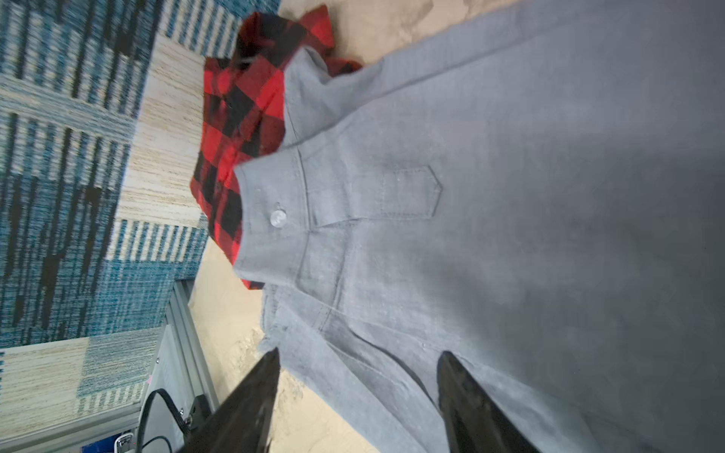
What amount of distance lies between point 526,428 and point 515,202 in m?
0.09

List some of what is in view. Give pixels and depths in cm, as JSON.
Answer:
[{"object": "folded red-and-black plaid shirt", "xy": [235, 118], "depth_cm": 25.3}]

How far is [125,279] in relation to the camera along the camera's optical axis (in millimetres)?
429

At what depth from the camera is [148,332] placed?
0.49 meters

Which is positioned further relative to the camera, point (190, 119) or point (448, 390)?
point (190, 119)

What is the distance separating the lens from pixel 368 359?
0.16m

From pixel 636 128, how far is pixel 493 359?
10.8 cm

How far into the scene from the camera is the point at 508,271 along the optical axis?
125 mm

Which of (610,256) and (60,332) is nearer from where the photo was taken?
(610,256)

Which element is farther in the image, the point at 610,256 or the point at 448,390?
the point at 610,256

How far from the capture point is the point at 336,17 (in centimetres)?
24.2

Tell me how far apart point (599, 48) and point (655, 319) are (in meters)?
0.11

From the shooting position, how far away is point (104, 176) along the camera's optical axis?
0.36 meters

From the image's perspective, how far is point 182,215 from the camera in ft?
1.45

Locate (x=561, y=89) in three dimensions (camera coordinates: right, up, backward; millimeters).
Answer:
(96, 59, -120)

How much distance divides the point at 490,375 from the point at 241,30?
0.37 meters

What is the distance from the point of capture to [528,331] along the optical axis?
0.12 meters

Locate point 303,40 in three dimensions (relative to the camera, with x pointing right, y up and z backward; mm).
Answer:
(-46, 146, -216)
